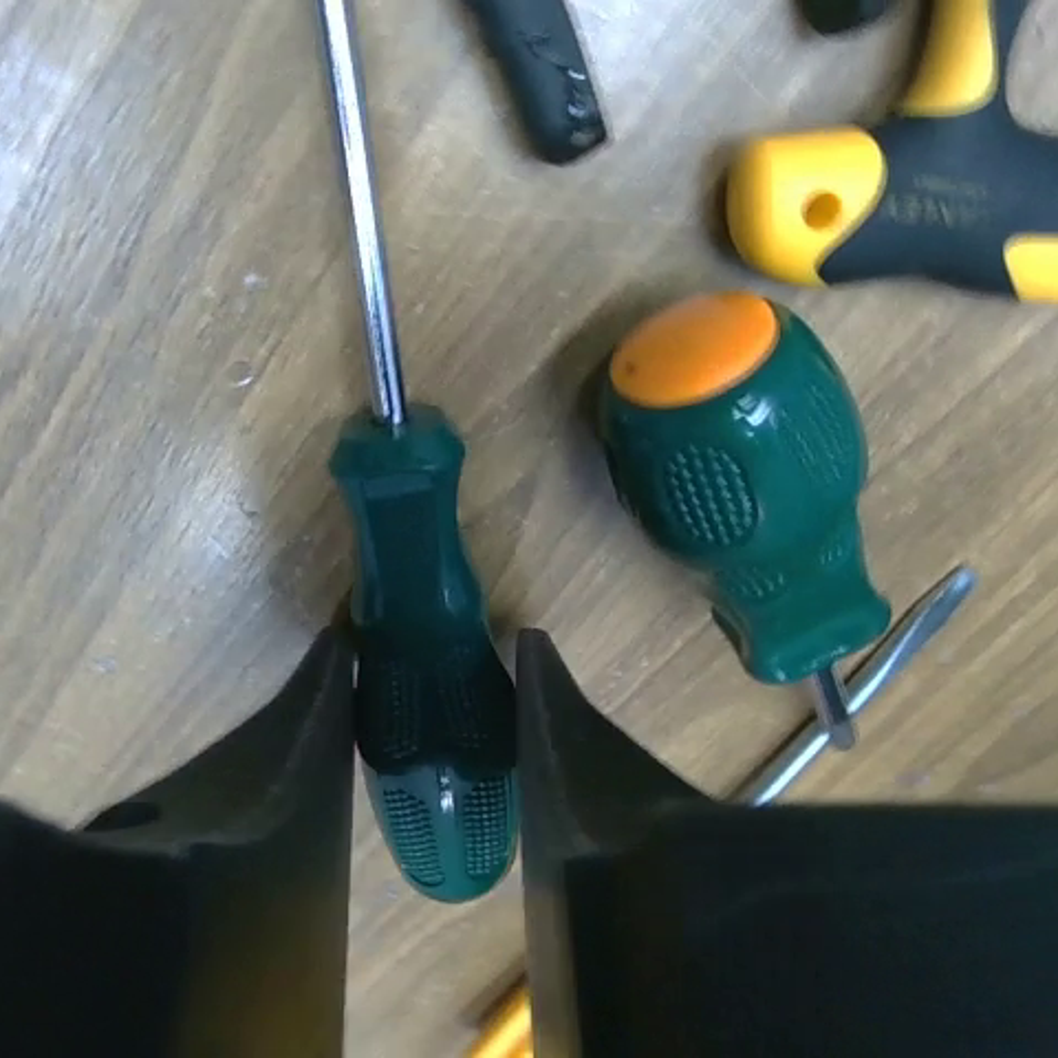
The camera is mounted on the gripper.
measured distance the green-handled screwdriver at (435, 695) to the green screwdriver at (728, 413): 0.059 m
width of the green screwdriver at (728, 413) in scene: 0.027 m
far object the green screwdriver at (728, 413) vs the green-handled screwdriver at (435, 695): the green-handled screwdriver
